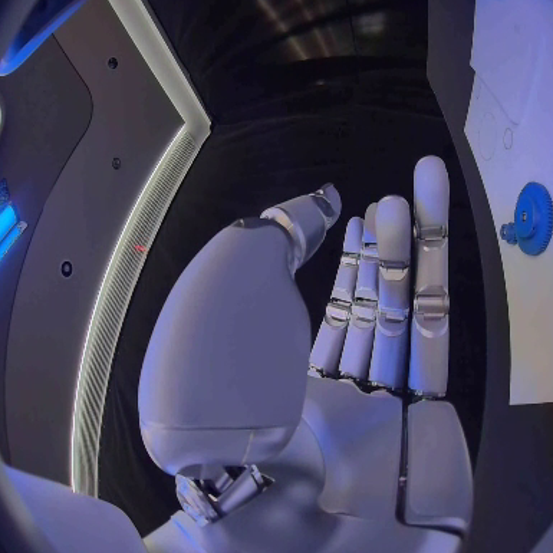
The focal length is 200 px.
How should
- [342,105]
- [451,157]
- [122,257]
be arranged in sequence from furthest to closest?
[122,257] > [342,105] > [451,157]

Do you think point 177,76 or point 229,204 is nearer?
point 229,204

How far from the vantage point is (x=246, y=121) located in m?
1.331

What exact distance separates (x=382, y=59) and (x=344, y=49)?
26.1 cm

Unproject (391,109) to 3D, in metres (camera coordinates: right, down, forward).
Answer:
(0.592, -0.707, 0.764)

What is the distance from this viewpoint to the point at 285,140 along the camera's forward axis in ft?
3.407

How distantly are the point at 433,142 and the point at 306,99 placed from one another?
0.842m

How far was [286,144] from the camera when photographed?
102.0 centimetres

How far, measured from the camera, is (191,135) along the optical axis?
1.556 m

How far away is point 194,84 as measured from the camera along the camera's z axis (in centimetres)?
150.6

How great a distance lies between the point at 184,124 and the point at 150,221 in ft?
2.781

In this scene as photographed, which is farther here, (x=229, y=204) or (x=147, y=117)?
(x=147, y=117)

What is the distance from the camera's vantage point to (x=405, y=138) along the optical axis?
0.684 m

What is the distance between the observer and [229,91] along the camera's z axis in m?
1.431

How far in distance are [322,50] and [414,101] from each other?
2.239ft

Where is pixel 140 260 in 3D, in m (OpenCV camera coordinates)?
(-1.074, -0.087, 1.337)

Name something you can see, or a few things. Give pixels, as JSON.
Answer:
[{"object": "gear", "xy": [532, 217]}]

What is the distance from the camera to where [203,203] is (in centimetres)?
120.7
